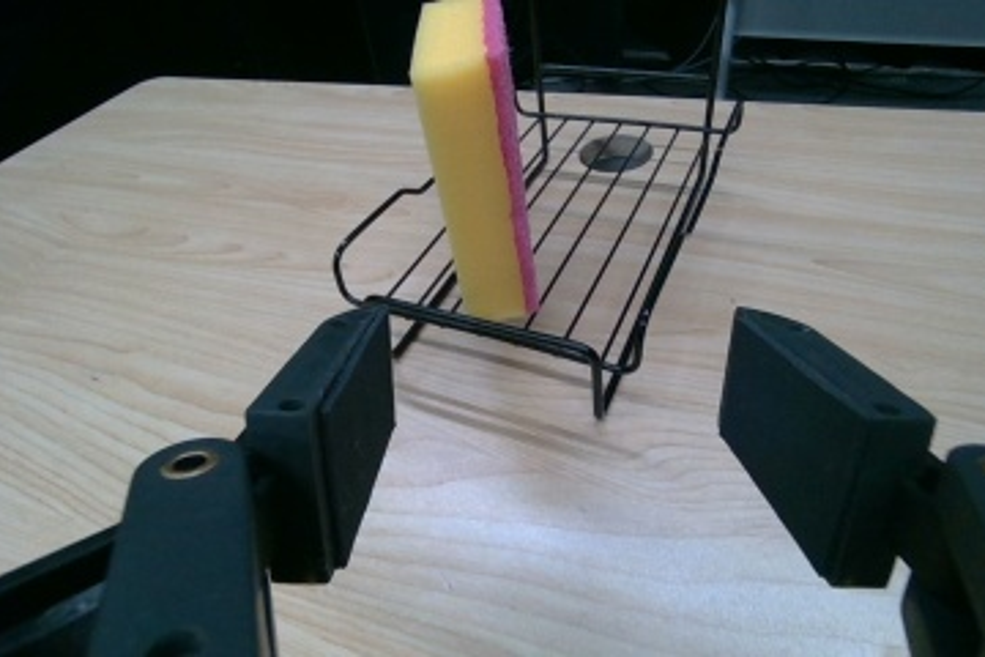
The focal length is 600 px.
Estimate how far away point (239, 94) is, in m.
0.579
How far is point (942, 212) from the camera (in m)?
0.316
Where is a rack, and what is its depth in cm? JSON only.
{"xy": [619, 171], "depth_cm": 38.3}
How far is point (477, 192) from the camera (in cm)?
21.0
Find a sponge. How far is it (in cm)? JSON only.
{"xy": [461, 69], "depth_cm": 18.2}
